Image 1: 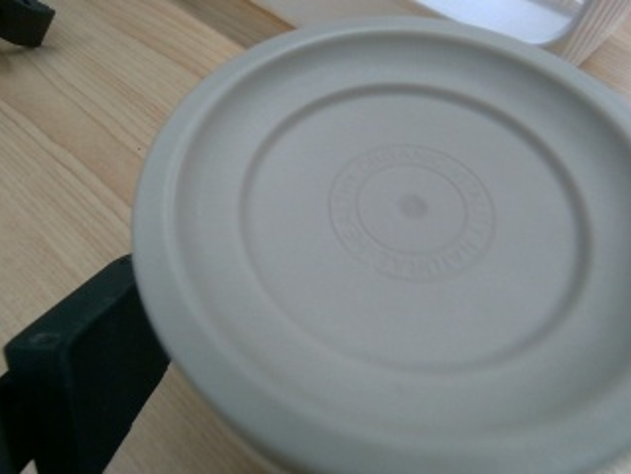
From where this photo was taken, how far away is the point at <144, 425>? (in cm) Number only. 12.5
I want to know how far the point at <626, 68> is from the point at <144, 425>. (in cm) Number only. 25.9
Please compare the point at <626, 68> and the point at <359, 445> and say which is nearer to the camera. point at <359, 445>
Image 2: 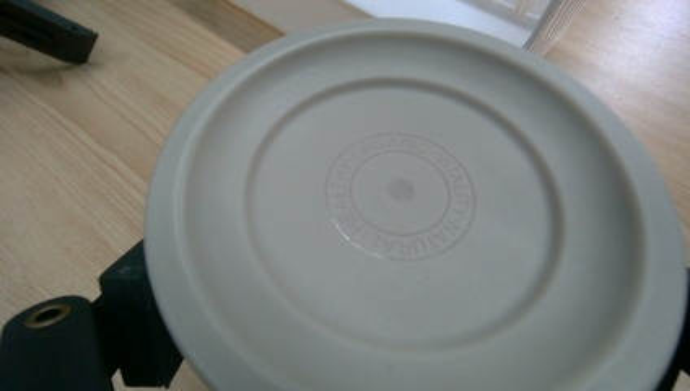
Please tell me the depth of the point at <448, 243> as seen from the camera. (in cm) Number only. 7.2
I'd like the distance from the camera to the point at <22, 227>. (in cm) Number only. 15.3
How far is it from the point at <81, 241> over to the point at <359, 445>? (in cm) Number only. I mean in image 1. 13.9
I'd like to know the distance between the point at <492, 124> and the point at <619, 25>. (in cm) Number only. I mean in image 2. 24.0
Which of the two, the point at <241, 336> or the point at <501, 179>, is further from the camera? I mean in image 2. point at <501, 179>
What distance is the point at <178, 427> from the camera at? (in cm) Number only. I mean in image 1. 12.4
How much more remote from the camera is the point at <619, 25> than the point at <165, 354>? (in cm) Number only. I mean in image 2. 17.7
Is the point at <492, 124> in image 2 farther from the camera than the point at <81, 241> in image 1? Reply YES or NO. NO
